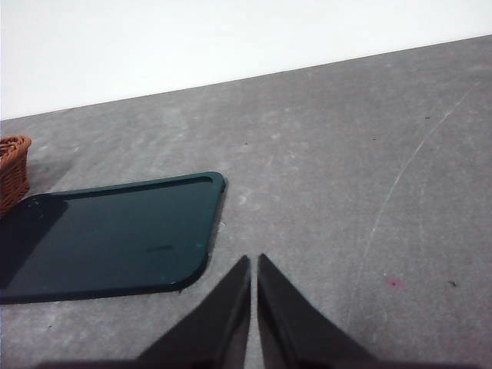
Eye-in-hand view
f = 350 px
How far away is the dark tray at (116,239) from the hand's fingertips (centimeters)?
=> 25.5
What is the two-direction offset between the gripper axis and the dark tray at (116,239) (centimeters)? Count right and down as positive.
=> [-13.3, 10.2]
